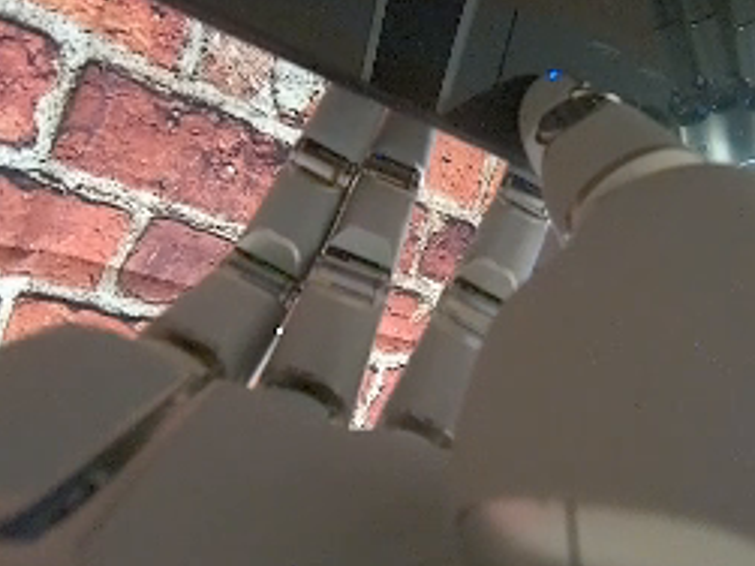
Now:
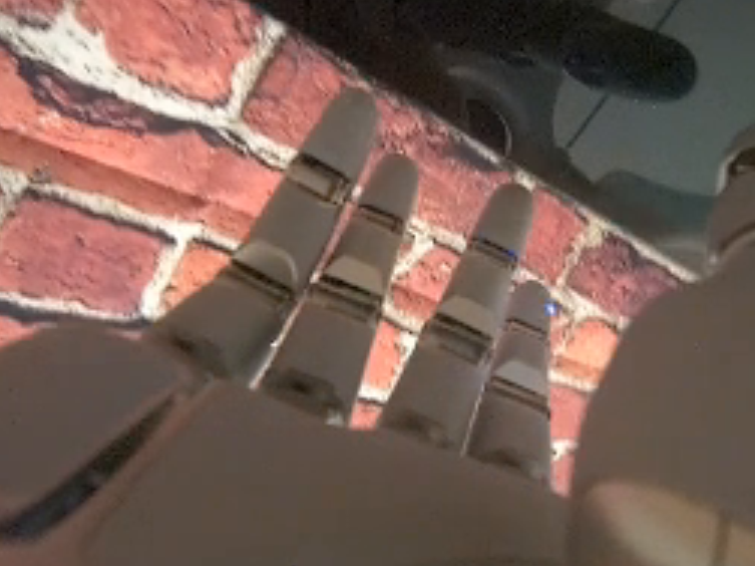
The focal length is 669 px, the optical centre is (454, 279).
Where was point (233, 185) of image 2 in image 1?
[56, 228]
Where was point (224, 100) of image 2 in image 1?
[29, 140]
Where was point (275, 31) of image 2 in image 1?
[75, 61]
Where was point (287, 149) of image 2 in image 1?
[109, 181]
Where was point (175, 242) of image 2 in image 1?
[0, 300]
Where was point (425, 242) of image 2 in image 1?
hidden
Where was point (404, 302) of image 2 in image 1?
hidden
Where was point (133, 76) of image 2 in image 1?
out of view
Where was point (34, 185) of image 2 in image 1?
out of view
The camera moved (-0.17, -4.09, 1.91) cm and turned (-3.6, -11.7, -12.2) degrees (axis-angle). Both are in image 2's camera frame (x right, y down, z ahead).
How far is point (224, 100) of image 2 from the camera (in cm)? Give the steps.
In image 1: (29, 140)
Lens distortion: small, but non-square pixels can throw off triangulation
Depth by eye ≈ 38.4 cm
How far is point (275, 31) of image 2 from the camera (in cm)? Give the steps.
In image 1: (75, 61)
Lens distortion: small, but non-square pixels can throw off triangulation
Depth by eye ≈ 37.7 cm
